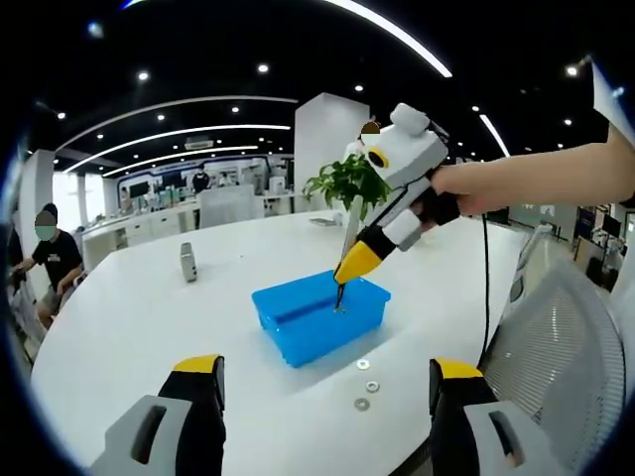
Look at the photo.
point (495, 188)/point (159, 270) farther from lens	Point (159, 270).
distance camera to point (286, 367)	8.9 inches.
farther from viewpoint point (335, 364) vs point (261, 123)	Point (261, 123).
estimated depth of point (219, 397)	2.8 inches.
